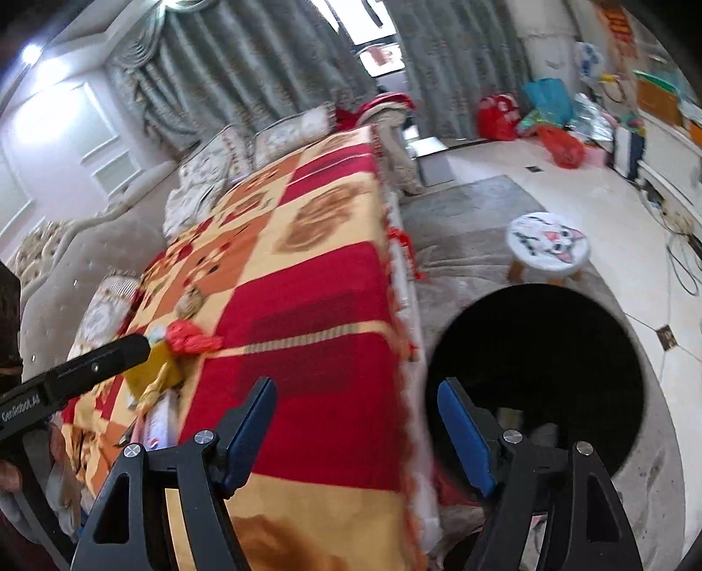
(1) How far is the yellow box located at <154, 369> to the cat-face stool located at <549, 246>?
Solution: 0.910 m
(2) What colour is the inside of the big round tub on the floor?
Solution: Black
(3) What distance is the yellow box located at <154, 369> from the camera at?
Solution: 0.297 m
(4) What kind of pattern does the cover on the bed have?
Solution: It has big blocks of colour like a patchwork, some of them with flower designs.
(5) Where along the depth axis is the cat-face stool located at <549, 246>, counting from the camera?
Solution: 0.592 m
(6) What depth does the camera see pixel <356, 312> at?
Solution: 0.269 m
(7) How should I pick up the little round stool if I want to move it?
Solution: Hold it by both sides of the seat and lift it straight up, keeping it level.
